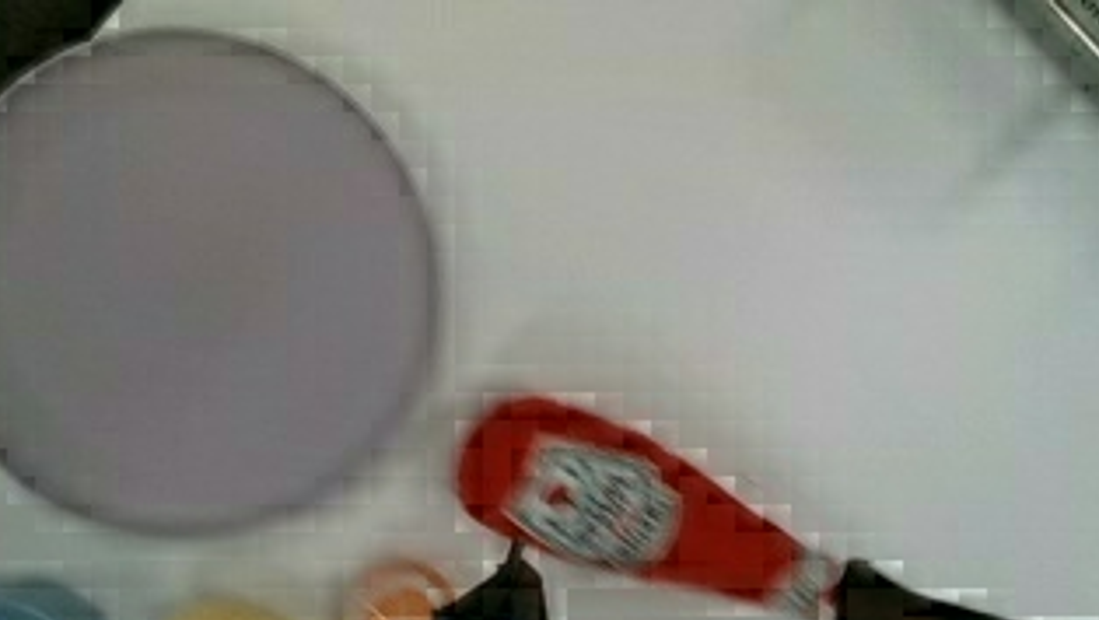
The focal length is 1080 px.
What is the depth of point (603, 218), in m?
0.544
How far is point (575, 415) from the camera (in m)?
0.525
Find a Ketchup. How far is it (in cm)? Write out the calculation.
Location: (617, 509)
Endpoints: (626, 571), (671, 449)
Span in pixels = √((671 - 626)² + (571 - 449)²) = 130 px
True span ≈ 6.2 cm
Depth = focal length × true span / span in pixels = 1080 × 6.2 / 130 = 51.5 cm
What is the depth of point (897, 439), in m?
0.538
